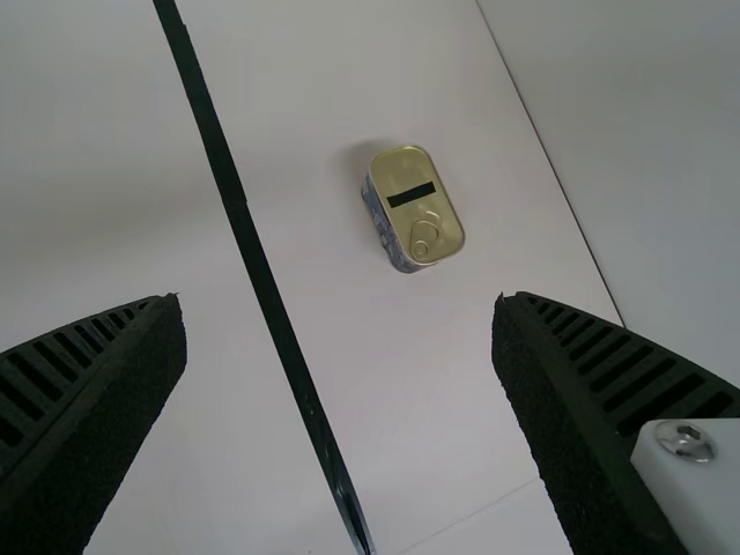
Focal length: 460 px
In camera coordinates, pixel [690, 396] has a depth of 7.3 cm.
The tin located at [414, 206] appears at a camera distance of 37.1 cm.
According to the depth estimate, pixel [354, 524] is 35.1 cm from the camera.
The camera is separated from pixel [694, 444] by 6.0 cm.
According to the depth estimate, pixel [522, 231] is 44.1 cm from the camera.
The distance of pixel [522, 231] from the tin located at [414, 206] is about 13.2 cm.
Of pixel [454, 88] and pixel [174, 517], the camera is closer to pixel [174, 517].
